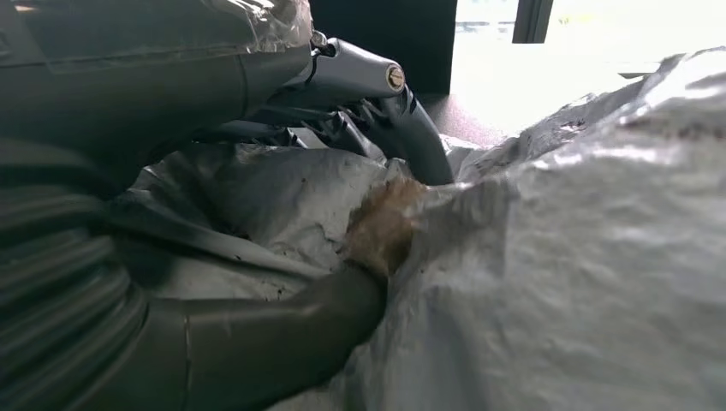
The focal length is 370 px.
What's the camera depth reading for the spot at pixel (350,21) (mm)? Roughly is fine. 297
